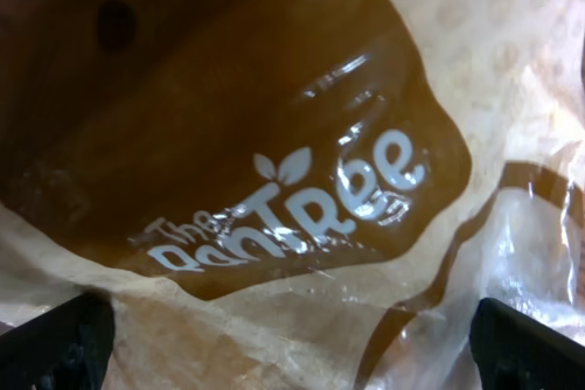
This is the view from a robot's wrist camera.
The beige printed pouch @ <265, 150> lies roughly 4.3 cm from the fingertips.
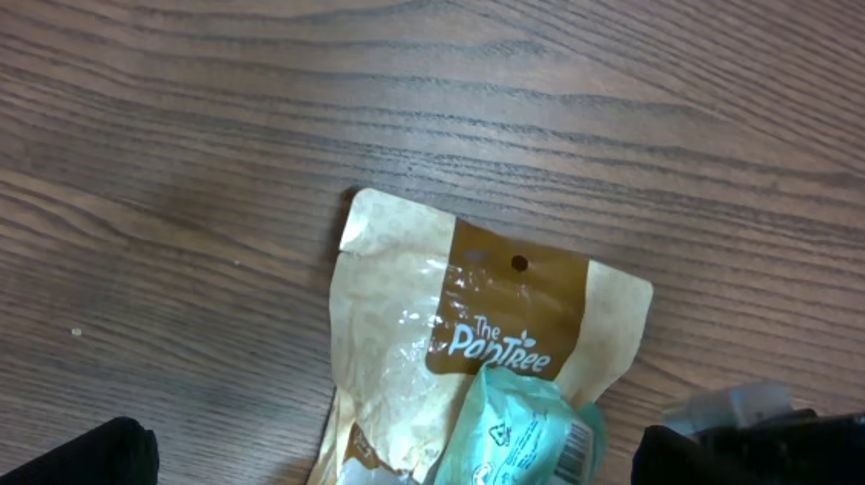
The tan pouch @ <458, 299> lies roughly 11.2 cm from the fingertips.
